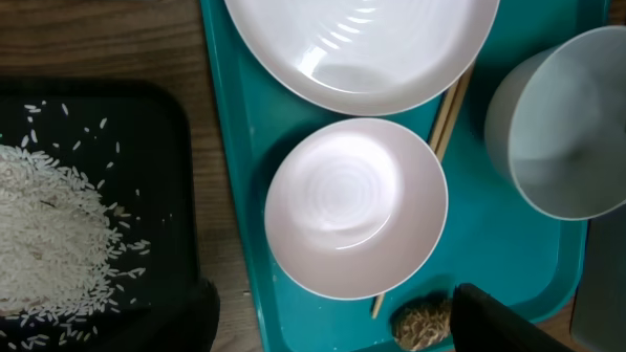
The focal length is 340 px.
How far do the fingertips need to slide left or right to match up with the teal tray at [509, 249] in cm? 15.9 to the right
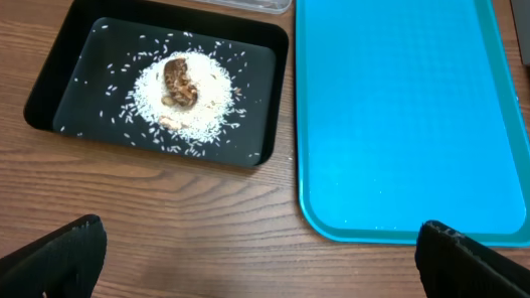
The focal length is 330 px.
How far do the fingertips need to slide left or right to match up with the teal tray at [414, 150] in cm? 19.2 to the right
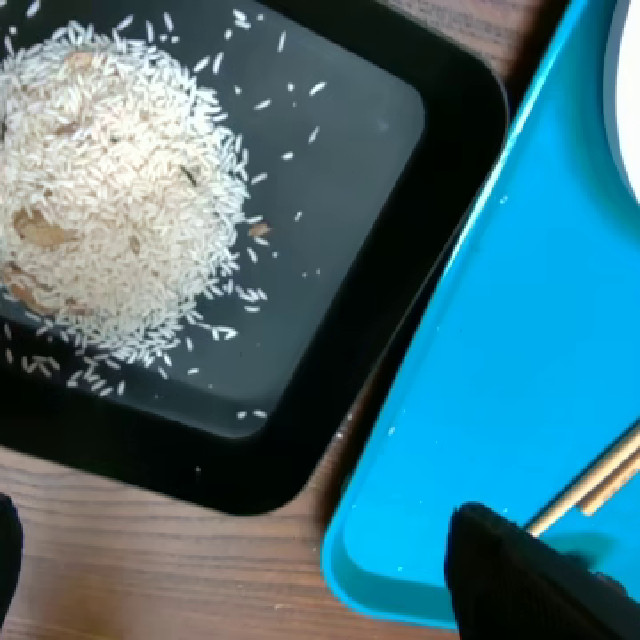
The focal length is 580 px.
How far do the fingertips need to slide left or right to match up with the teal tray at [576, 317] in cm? 15.3 to the right
